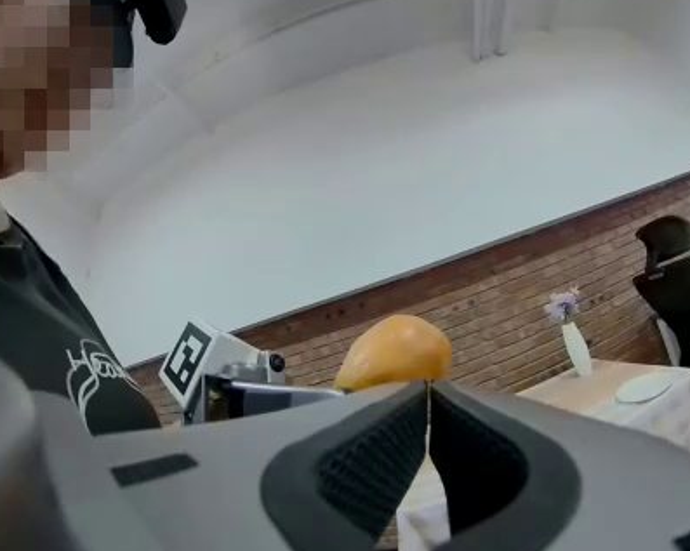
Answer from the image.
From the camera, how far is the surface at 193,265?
1.72 m
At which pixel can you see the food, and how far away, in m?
391,351, 0.17 m
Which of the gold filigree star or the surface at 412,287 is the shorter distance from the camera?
I can't answer that: there isn't a gold filigree star in the photo.
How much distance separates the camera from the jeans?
I can't tell, because I don't see any jeans.
